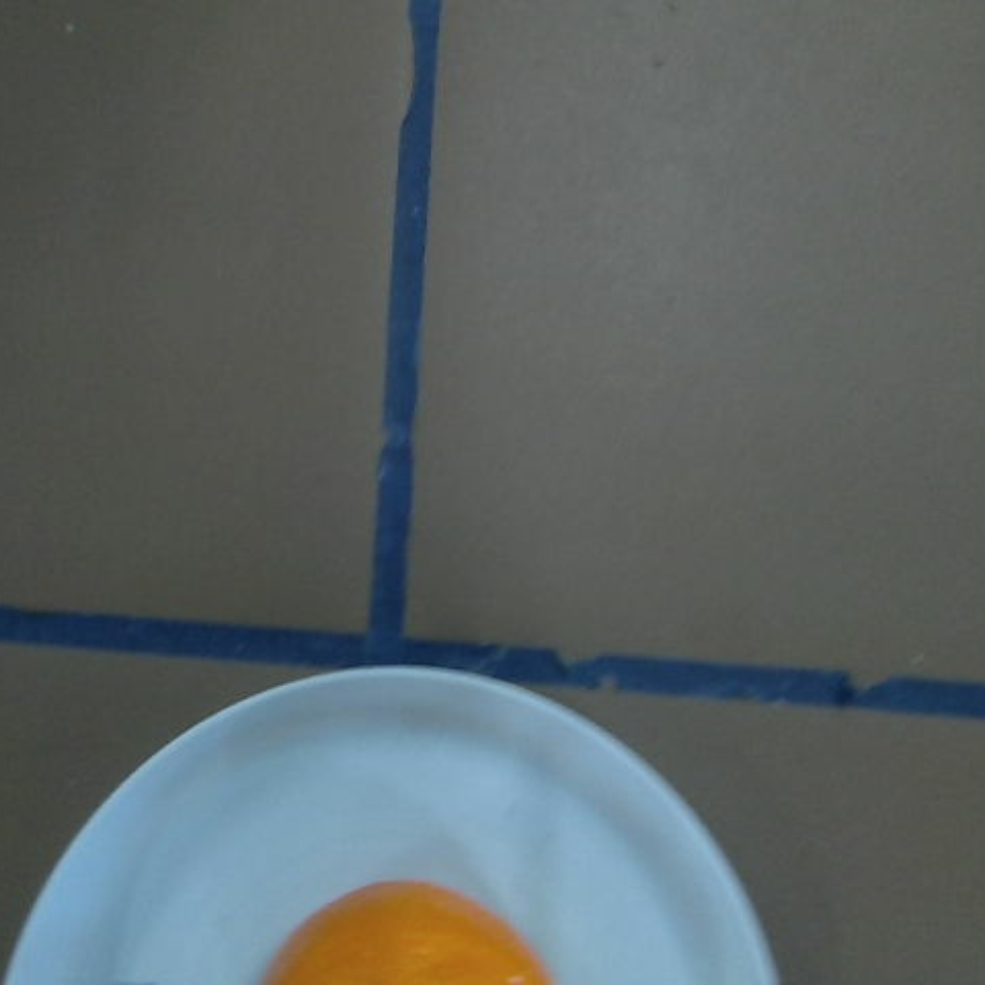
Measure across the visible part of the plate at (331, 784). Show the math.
True size ≈ 15.1 cm
Edge pixels: (87, 825), (700, 825)
Size in pixels = 700 − 87 = 613 px
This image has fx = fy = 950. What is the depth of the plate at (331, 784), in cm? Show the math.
Depth = focal length × true size ÷ size in pixels = 950 × 15.1 ÷ 613 = 23.4 cm
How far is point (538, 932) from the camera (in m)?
0.242
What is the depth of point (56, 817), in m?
0.251
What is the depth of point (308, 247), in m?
0.285
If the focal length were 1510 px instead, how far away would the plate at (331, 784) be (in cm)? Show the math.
Depth = focal length × true size ÷ size in pixels = 1510 × 15.1 ÷ 613 = 37.2 cm
